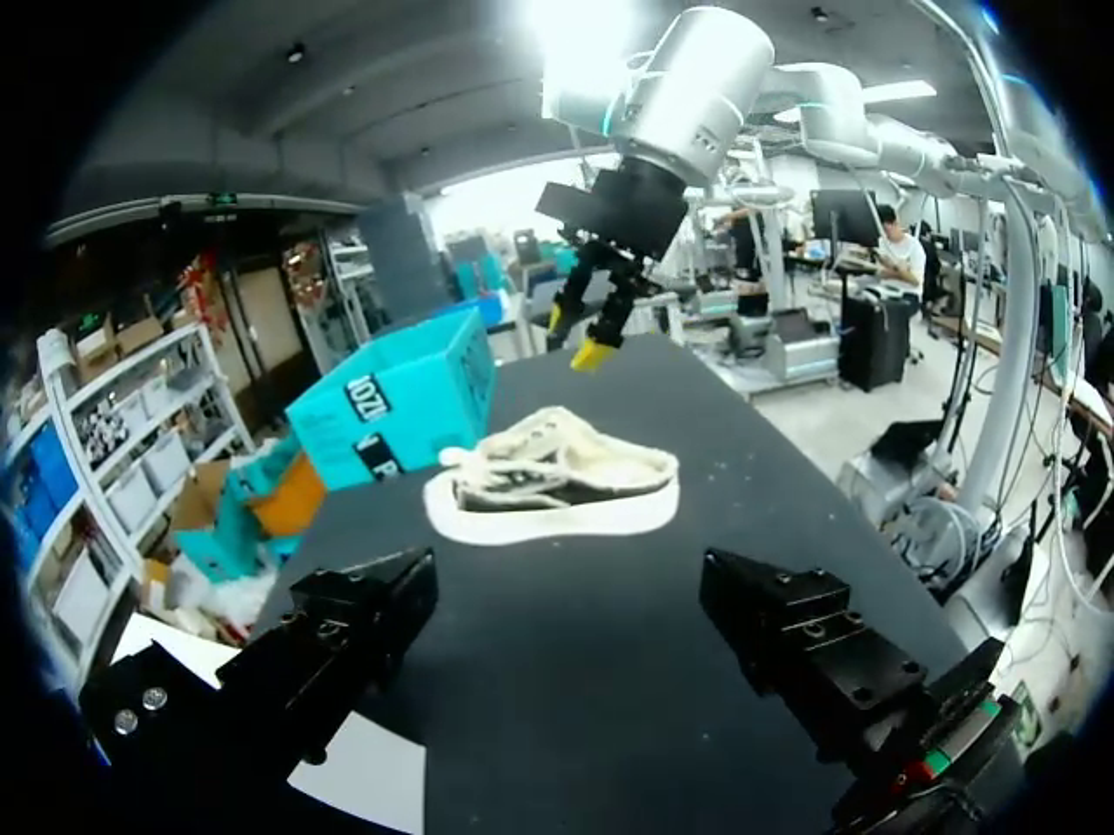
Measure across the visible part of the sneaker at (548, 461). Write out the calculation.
Actual span ≈ 12.4 cm
Edges: (545, 409), (554, 534)
Apparent span = √((554 - 545)² + (534 - 409)²) = 125 px
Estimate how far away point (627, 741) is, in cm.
16.7
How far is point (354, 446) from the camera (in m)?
0.48
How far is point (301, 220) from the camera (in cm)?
266.0
